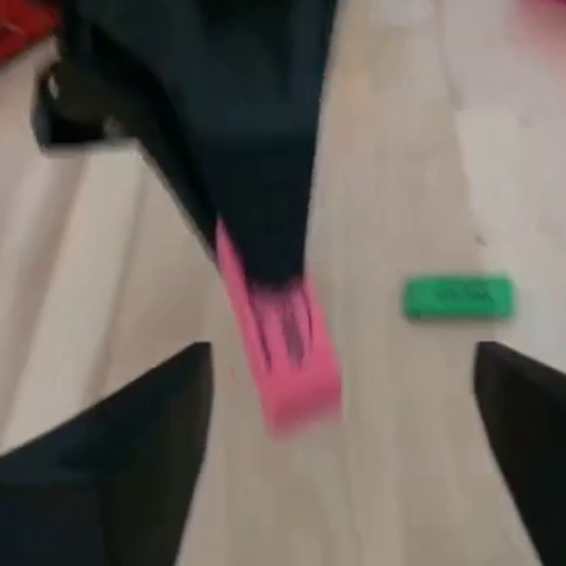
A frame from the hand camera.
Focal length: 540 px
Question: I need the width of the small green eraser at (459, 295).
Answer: Around 2.1 centimeters across.

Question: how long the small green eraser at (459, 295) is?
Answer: Roughly 4.8 centimeters at its longest.

